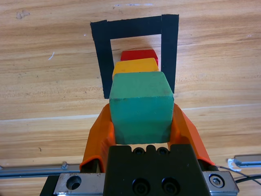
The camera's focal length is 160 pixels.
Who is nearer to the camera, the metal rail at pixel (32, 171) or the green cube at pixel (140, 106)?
green cube

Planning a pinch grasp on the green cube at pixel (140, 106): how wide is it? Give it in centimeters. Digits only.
4.2

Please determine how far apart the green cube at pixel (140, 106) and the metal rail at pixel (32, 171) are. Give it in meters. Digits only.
0.312

